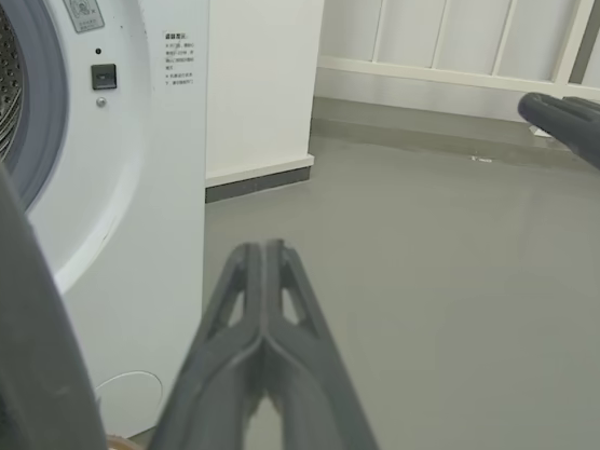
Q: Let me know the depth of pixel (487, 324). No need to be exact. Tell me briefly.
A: About 39 inches from the camera.
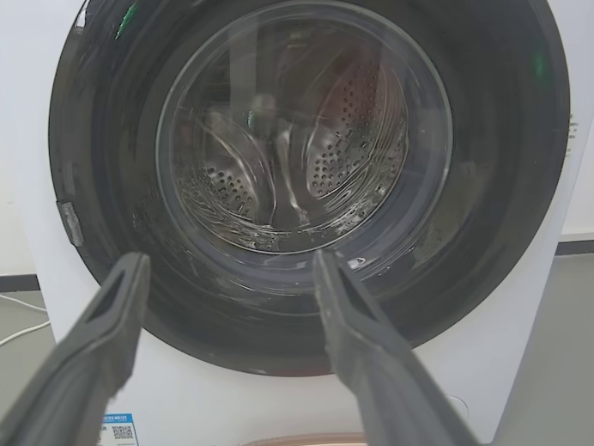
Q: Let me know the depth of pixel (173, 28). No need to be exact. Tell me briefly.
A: About 14 inches from the camera.
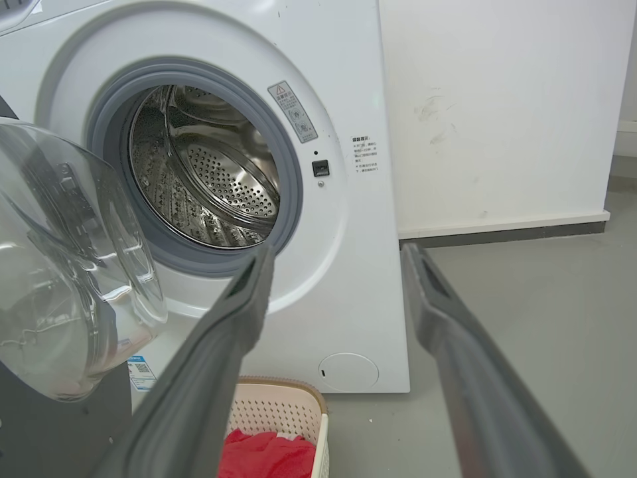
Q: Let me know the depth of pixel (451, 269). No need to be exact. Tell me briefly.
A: About 40 inches from the camera.
